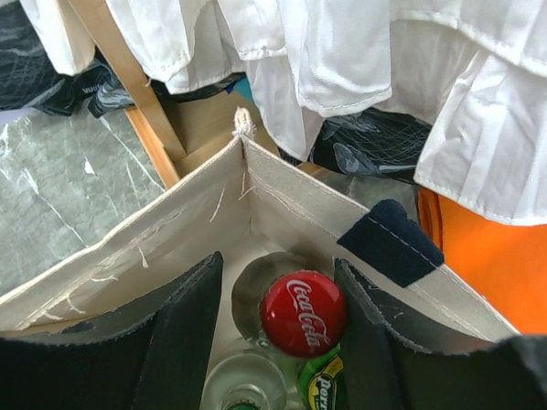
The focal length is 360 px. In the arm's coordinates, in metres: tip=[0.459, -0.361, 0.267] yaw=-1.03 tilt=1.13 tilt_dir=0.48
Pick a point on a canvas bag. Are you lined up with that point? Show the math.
Canvas bag: pixel (304, 219)
Where the gripper would land, going straight down: (270, 275)
Error right in the picture ≈ 0.013 m
Error up in the picture ≈ 0.022 m
Picture right, in the arm's axes = (cos(yaw), sin(yaw)) = (cos(-1.03), sin(-1.03)) = (0.515, -0.857)
Picture up, in the arm's axes = (-sin(yaw), cos(yaw)) = (0.857, 0.515)
Move = error right * picture right + error up * picture up = 0.013 * (0.515, -0.857) + 0.022 * (0.857, 0.515) = (0.026, 0.000) m
Goal = tip + move = (0.459, -0.361) + (0.026, 0.000) = (0.485, -0.361) m
Distance to move = sqrt(0.026^2 + 0.000^2) = 0.026 m
Lined up (within 0.02 m)? 0.026 >= 0.02, so no
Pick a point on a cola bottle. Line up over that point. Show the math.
Cola bottle: pixel (287, 306)
Where the gripper would land, going straight down: (270, 275)
Error right in the picture ≈ 0.001 m
Error up in the picture ≈ -0.018 m
Picture right, in the arm's axes = (cos(yaw), sin(yaw)) = (cos(-1.03), sin(-1.03)) = (0.515, -0.857)
Picture up, in the arm's axes = (-sin(yaw), cos(yaw)) = (0.857, 0.515)
Move = error right * picture right + error up * picture up = 0.001 * (0.515, -0.857) + (-0.018) * (0.857, 0.515) = (-0.015, -0.010) m
Goal = tip + move = (0.459, -0.361) + (-0.015, -0.010) = (0.444, -0.371) m
Distance to move = sqrt((-0.015)^2 + (-0.010)^2) = 0.018 m
Lined up to begin with (within 0.02 m)? 0.018 < 0.02, so yes
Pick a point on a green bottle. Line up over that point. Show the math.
Green bottle: pixel (320, 377)
Where the gripper would land, going straight down: (270, 275)
Error right in the picture ≈ 0.045 m
Error up in the picture ≈ -0.067 m
Picture right, in the arm's axes = (cos(yaw), sin(yaw)) = (cos(-1.03), sin(-1.03)) = (0.515, -0.857)
Picture up, in the arm's axes = (-sin(yaw), cos(yaw)) = (0.857, 0.515)
Move = error right * picture right + error up * picture up = 0.045 * (0.515, -0.857) + (-0.067) * (0.857, 0.515) = (-0.034, -0.073) m
Goal = tip + move = (0.459, -0.361) + (-0.034, -0.073) = (0.425, -0.434) m
Distance to move = sqrt((-0.034)^2 + (-0.073)^2) = 0.081 m
Lined up to begin with (within 0.02 m)? 0.081 >= 0.02, so no
